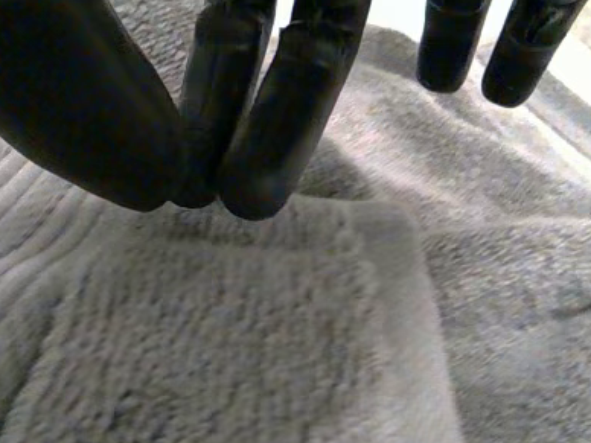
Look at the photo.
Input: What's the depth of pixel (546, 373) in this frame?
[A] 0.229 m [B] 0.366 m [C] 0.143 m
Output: C
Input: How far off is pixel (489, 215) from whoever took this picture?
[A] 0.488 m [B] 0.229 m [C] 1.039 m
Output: B
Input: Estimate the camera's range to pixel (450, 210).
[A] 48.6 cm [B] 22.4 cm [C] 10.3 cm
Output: B
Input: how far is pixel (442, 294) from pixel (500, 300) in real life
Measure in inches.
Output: 0.6 in.
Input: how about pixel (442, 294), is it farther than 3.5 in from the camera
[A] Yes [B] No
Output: A
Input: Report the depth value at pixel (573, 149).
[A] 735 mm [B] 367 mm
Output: B
